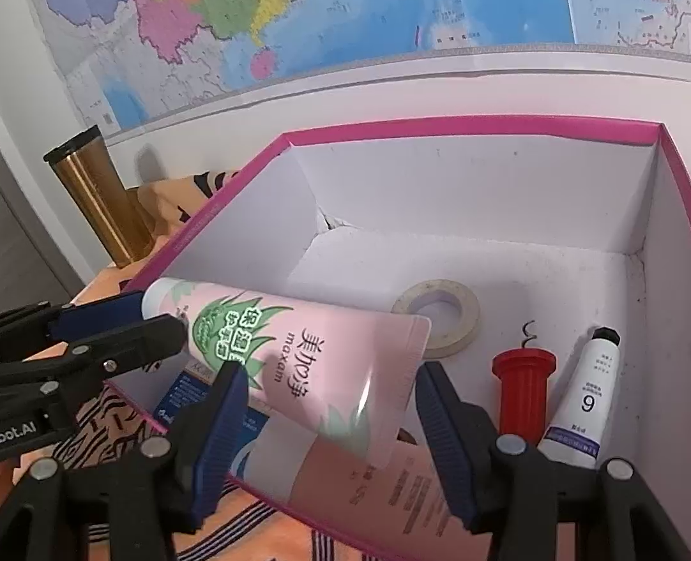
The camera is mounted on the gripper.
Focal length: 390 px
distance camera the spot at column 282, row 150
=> 0.313 meters.
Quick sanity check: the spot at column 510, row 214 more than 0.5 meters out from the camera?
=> No.
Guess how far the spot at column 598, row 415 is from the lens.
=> 0.152 meters.
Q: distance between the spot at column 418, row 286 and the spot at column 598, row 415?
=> 0.153 meters.
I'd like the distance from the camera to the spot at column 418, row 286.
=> 0.274 meters.
